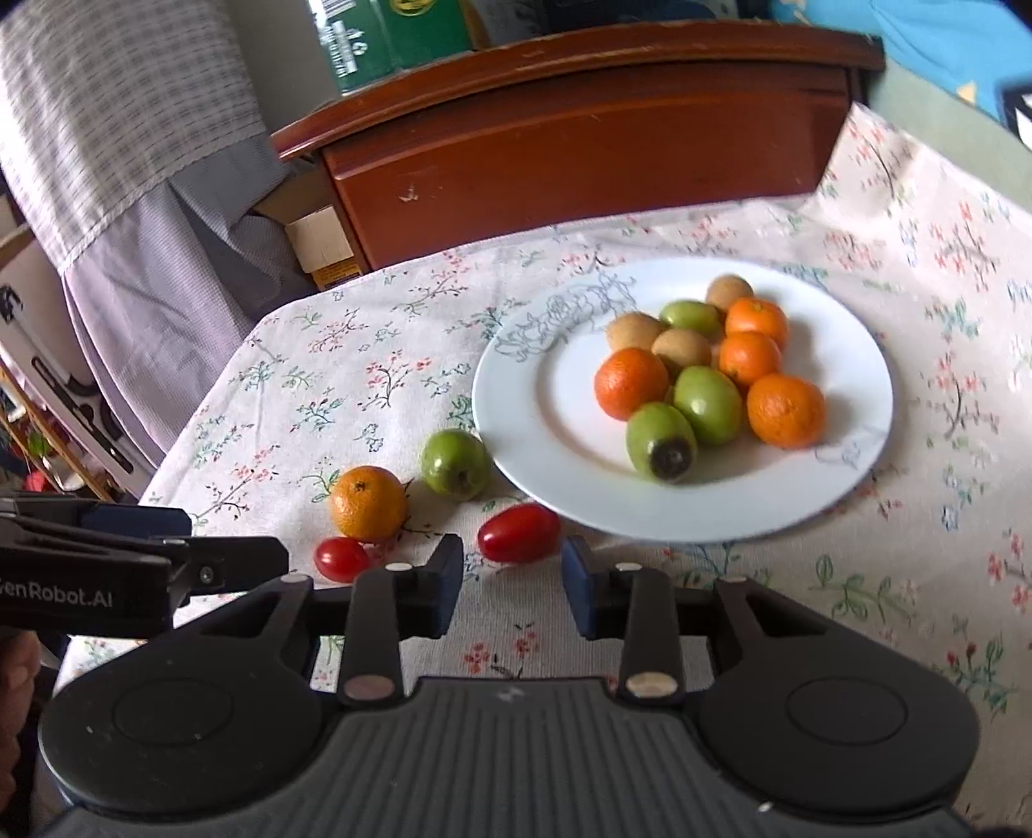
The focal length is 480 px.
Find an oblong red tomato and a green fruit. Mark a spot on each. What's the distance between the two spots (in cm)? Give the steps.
Oblong red tomato: pixel (521, 534), depth ≈ 17.2 cm
Green fruit: pixel (661, 440), depth ≈ 16.4 cm
Difference in the image plane ≈ 6.0 cm
Depth difference = 17.2 − 16.4 = 0.8 cm
Total distance = √(difference in the image plane² + depth difference²) = √(6.0² + 0.8²) = 6.1 cm
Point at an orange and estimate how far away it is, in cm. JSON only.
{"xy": [786, 409], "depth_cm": 16.0}
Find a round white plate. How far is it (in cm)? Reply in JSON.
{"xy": [542, 426], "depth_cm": 21.5}
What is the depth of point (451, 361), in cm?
28.4
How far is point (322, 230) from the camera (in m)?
0.508
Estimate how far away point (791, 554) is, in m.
0.146
